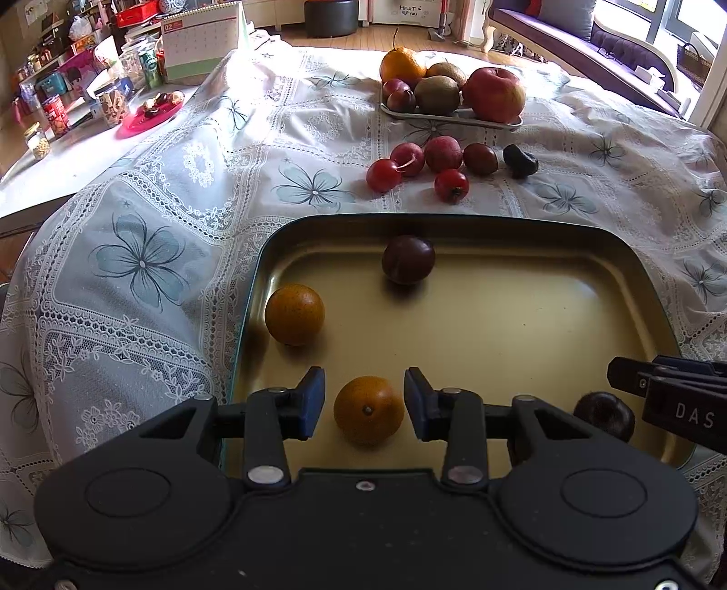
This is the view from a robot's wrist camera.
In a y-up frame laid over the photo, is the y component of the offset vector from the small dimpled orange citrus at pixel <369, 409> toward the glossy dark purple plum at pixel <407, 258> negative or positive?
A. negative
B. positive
B.
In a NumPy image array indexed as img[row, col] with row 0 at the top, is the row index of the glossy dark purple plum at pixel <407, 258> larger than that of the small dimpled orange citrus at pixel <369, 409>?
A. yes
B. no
B.
